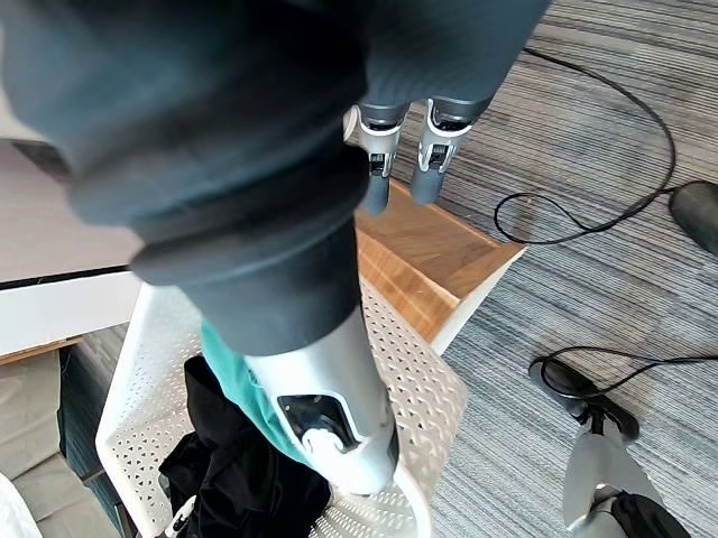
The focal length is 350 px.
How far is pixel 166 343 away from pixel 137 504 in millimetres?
182

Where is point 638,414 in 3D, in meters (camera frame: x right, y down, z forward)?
(0.504, 0.217, 0.600)

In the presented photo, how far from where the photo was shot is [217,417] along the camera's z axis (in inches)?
14.62

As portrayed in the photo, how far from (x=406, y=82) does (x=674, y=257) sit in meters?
0.672

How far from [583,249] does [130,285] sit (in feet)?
2.359

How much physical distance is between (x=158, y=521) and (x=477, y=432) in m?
0.625

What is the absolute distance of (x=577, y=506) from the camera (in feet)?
1.331

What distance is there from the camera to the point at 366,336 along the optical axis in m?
0.087

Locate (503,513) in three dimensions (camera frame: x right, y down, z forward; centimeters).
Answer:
(35.0, 49.2, 76.9)

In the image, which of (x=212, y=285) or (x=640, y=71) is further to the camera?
(x=640, y=71)

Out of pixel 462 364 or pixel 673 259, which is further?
pixel 462 364

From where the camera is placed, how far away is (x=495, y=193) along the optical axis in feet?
2.166

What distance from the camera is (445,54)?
73mm

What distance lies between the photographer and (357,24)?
0.176 ft

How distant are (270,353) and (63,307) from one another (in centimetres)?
50.1

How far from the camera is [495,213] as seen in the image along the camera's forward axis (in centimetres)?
66.7

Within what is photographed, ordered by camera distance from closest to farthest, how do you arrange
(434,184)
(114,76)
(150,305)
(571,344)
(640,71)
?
(114,76)
(434,184)
(150,305)
(640,71)
(571,344)

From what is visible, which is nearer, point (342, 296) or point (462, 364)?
point (342, 296)

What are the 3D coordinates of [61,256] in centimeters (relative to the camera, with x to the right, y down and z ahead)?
(-34.3, -3.7, 43.8)

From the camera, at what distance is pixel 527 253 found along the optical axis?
650 mm

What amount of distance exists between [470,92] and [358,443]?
9.4 centimetres

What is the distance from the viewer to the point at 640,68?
52.1cm

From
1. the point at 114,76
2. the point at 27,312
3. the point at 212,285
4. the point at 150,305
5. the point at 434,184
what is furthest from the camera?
the point at 27,312
